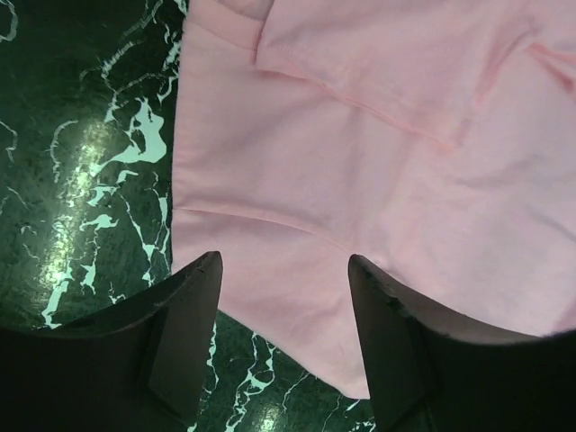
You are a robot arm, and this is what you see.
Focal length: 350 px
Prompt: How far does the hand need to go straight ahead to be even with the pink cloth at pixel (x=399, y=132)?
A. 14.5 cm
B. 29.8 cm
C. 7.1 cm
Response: A

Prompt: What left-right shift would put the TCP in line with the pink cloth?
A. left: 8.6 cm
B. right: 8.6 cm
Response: B

